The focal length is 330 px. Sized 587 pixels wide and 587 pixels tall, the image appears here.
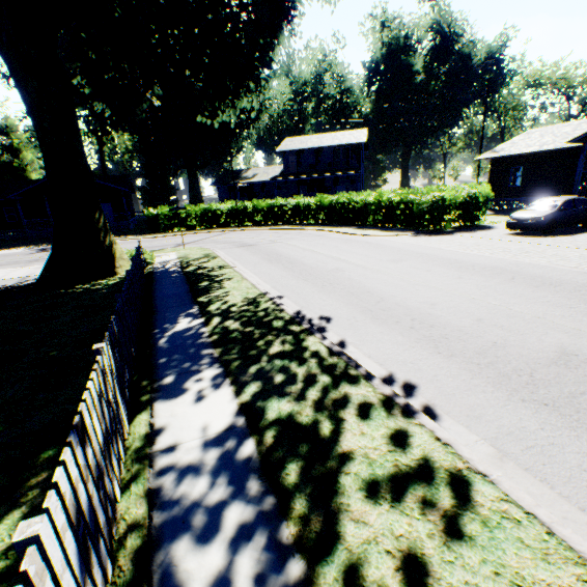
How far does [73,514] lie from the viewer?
2068 millimetres

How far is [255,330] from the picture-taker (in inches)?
281

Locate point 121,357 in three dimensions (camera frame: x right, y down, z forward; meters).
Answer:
(-2.58, 0.97, 4.88)

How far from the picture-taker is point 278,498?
3.11m

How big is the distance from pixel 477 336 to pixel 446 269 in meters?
5.57

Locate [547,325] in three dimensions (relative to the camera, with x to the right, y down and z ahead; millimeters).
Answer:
(5040, 647, 6699)

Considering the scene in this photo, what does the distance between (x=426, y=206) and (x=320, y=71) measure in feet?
246

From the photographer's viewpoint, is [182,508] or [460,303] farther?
[460,303]

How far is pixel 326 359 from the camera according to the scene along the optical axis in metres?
5.70

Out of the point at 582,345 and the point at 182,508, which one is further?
the point at 582,345

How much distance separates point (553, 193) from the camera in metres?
26.4

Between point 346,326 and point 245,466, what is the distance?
4.34 metres

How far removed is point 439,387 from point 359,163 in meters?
42.5

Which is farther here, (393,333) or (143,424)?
(393,333)

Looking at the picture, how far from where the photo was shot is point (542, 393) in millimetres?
4610

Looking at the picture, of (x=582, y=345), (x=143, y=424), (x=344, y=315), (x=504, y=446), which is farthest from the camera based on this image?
(x=344, y=315)

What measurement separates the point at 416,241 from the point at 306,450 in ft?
51.3

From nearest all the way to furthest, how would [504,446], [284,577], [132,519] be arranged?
1. [284,577]
2. [132,519]
3. [504,446]

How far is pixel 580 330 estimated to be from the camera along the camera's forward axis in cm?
638

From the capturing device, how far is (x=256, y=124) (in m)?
64.8

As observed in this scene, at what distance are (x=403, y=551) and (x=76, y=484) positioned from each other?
2527 mm

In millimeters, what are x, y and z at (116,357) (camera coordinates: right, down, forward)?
(-2442, 888, 4488)

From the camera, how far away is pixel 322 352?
5970mm
